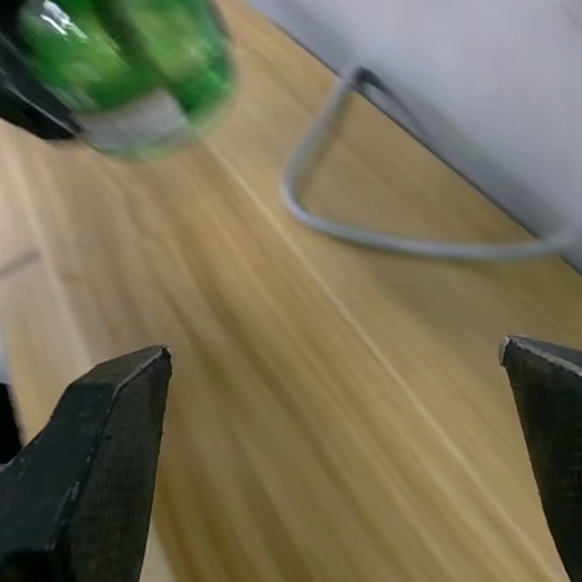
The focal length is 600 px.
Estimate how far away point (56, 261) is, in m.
0.406
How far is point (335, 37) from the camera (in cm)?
46.0
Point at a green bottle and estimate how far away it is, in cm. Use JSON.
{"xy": [126, 42], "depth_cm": 13.0}
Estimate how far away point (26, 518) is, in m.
0.060
